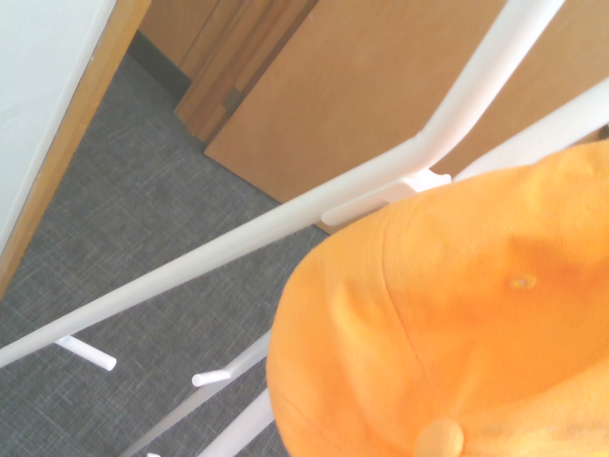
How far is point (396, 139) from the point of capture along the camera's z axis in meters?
1.693

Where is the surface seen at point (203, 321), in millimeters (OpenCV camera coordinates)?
(-286, 274, 1610)

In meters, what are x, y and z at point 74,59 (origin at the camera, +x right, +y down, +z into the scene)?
(-0.248, -0.176, 0.626)

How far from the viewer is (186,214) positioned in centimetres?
173.0

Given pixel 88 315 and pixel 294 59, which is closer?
pixel 88 315

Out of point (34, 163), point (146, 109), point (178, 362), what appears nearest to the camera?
point (34, 163)

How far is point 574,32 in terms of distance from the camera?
1.418m

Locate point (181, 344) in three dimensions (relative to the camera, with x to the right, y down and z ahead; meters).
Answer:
(-0.331, 0.322, 1.539)

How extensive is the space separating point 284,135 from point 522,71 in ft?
2.257

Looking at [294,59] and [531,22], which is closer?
[531,22]

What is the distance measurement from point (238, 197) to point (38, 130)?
3.930 feet

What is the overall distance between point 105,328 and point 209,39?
34.98 inches

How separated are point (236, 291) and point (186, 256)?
134.8cm

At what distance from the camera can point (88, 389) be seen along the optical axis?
4.404ft

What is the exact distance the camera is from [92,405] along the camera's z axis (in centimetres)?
133.3

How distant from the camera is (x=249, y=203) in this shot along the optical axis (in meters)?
1.905

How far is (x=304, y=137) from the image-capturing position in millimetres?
1753

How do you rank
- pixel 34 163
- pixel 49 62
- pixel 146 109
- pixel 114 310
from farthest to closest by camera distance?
pixel 146 109, pixel 34 163, pixel 49 62, pixel 114 310

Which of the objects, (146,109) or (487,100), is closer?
(487,100)

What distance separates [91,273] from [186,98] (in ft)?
2.160

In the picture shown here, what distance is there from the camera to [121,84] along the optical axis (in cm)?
182.0

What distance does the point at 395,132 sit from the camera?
66.06 inches

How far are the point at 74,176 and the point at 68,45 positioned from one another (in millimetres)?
1049
